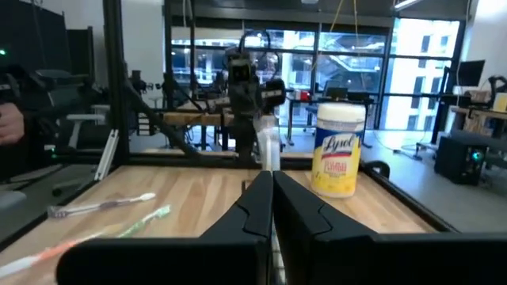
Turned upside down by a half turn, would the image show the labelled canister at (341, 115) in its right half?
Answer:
no
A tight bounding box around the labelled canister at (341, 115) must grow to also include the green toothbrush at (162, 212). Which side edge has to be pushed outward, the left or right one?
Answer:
left
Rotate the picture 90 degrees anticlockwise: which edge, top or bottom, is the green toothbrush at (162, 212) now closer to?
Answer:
bottom
